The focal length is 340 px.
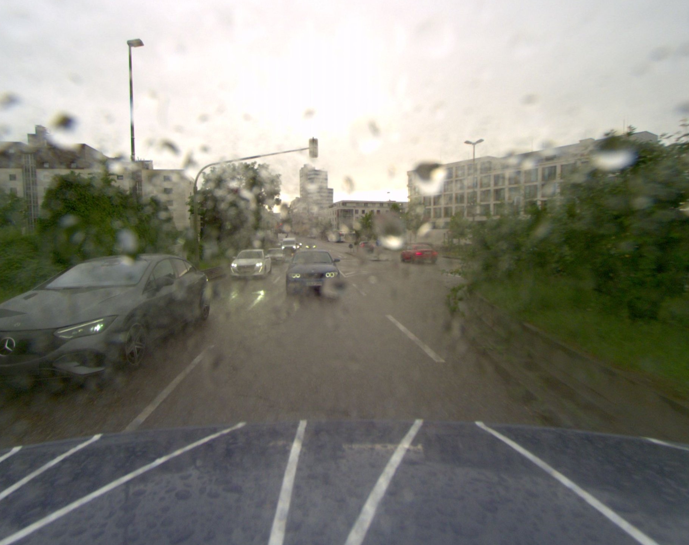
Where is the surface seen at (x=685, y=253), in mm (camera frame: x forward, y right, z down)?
(3722, 3200, -206)

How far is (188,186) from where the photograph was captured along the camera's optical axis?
243 feet

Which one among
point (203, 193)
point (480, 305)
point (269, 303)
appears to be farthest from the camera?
point (203, 193)

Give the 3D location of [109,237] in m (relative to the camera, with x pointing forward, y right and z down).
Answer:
(10.11, -7.64, -1.12)

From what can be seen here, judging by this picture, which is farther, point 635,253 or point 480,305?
point 480,305

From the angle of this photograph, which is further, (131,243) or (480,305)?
(131,243)

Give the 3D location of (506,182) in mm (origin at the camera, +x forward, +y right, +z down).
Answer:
(79124, 34390, -19960)

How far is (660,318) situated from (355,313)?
5.34m

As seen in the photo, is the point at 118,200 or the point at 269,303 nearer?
the point at 269,303

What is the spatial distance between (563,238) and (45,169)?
90.2 meters

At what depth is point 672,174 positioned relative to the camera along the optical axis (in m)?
3.88

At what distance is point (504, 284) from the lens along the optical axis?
24.9 feet

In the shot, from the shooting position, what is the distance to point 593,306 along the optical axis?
487 centimetres

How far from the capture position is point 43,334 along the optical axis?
348 centimetres

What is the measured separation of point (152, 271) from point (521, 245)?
689 centimetres

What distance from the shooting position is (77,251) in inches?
349

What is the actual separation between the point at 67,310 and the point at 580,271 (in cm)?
645

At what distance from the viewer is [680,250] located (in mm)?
3720

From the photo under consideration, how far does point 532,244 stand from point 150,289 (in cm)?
724

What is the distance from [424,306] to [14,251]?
1110 centimetres

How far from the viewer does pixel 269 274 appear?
752 inches

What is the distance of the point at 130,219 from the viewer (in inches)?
495

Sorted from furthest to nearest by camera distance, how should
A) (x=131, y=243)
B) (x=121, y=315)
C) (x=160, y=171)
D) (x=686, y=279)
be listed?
(x=160, y=171)
(x=131, y=243)
(x=121, y=315)
(x=686, y=279)
